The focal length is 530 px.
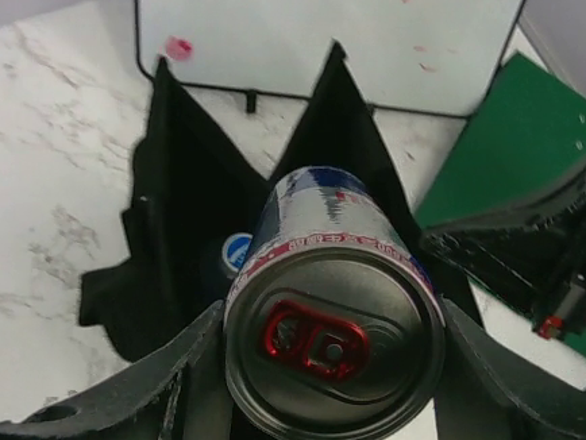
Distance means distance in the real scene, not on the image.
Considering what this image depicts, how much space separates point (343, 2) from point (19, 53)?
1.188ft

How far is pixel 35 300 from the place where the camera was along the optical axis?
1.776ft

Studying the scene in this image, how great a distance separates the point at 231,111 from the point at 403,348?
55.7 cm

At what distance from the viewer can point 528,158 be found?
25.14 inches

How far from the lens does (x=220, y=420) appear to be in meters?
0.116

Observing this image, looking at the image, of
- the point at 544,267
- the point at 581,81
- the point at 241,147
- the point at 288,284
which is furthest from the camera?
the point at 581,81

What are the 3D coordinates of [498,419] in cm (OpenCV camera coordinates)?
(3.1, 3.0, 7.7)

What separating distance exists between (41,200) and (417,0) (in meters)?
0.453

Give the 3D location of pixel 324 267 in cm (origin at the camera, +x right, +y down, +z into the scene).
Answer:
(0.7, 1.0, 11.3)

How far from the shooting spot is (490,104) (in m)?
0.646

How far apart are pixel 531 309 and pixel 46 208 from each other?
48.4 centimetres

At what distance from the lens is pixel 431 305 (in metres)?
0.114

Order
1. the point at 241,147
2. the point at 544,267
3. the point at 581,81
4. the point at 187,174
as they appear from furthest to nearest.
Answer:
1. the point at 581,81
2. the point at 241,147
3. the point at 187,174
4. the point at 544,267

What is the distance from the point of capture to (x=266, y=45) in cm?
59.8

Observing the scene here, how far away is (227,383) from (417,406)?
1.71 inches

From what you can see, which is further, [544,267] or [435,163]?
[435,163]

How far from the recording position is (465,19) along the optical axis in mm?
591

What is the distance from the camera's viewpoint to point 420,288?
11.3 cm

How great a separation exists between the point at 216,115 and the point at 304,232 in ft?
1.774

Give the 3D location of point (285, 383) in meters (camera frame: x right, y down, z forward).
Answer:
(-0.002, 0.037, 0.117)

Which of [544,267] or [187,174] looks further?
[187,174]

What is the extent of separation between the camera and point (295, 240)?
0.376 feet

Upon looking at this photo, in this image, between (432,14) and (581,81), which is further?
(581,81)
